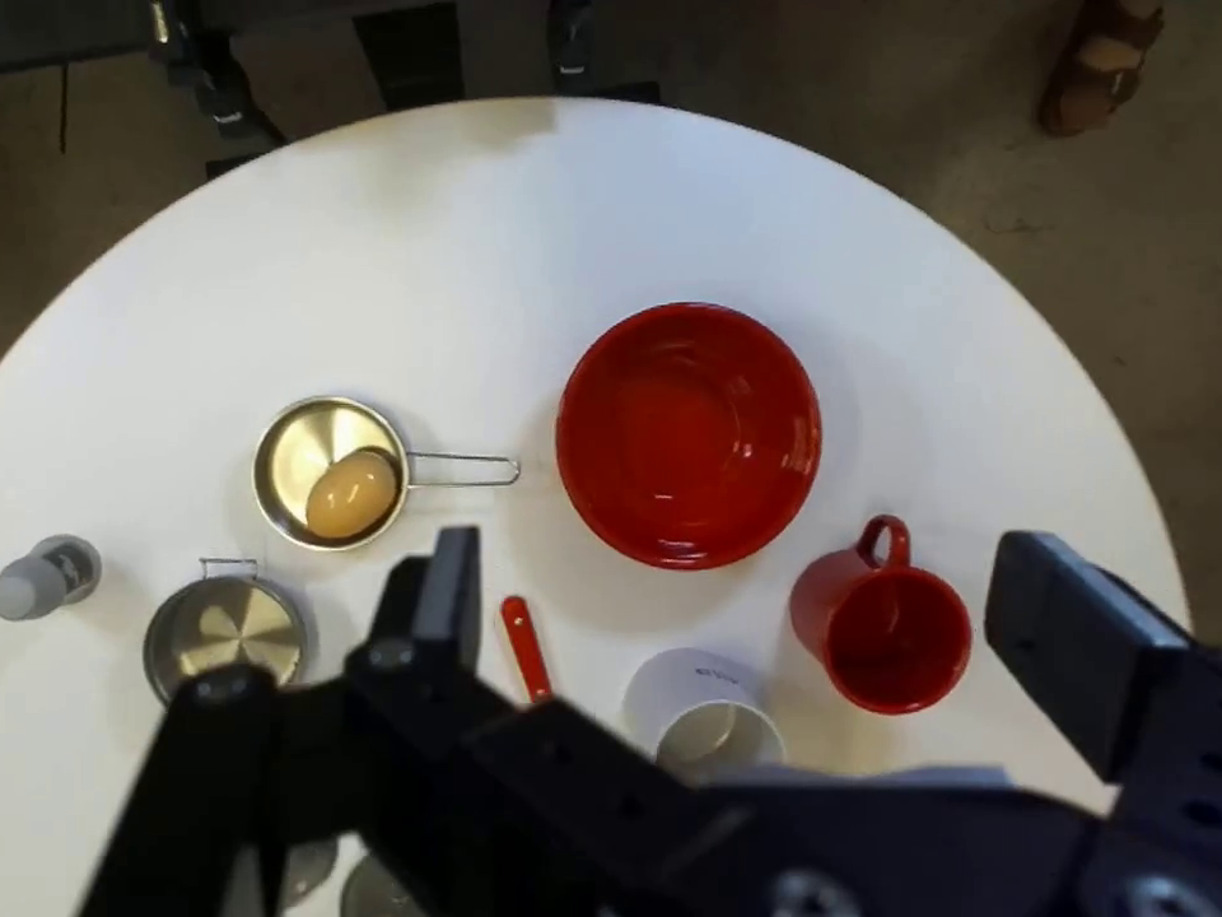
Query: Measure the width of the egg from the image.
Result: Maybe 2.7 inches.
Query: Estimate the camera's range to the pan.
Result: Close to 24.0 inches.
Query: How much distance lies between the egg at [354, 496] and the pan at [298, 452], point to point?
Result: Roughly 1.9 inches.
